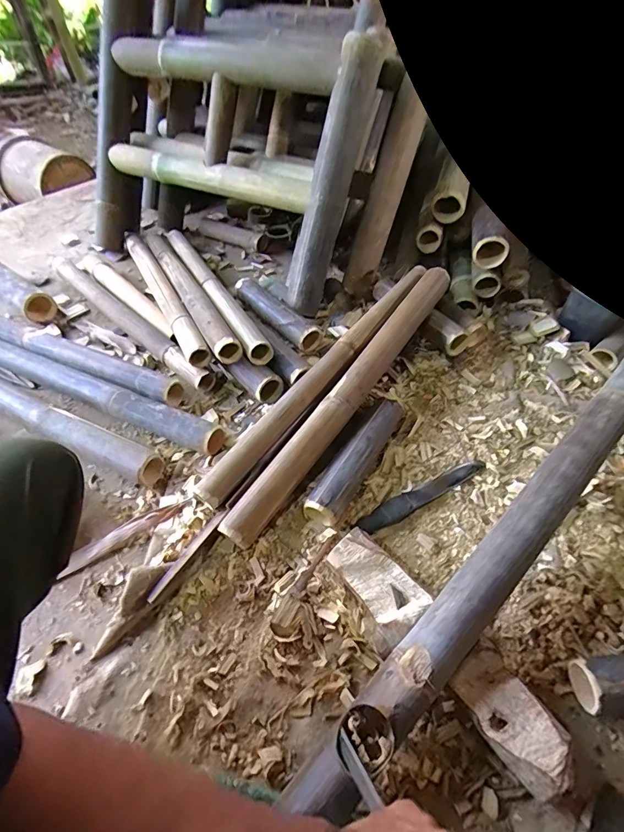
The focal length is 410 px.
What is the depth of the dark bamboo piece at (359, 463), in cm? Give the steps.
Edge pixels: (394, 402), (314, 522)
Actual span ≈ 24.0 cm
Span in pixels = √((394 − 314)² + (522 − 402)²) = 144 px
Distance from the camera = focal length × actual span / span in pixels = 410 × 24.0 / 144 = 68.3 cm
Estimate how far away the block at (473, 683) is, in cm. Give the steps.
Edge pixels: (330, 551), (573, 776)
Actual span ≈ 41.0 cm
Span in pixels = √((573 − 330)² + (776 − 551)²) = 331 px
Distance from the camera = focal length × actual span / span in pixels = 410 × 41.0 / 331 = 50.8 cm
